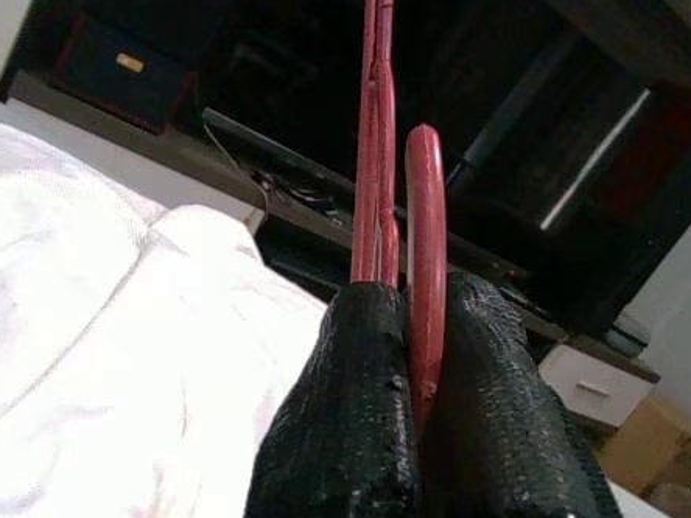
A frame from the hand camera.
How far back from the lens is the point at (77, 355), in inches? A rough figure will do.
12in
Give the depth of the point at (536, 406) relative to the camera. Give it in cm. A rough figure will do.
7cm
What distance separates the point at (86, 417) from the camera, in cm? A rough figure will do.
27cm
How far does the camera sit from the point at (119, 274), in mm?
392mm
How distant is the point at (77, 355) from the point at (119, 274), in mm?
100mm
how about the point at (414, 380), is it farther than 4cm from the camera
yes
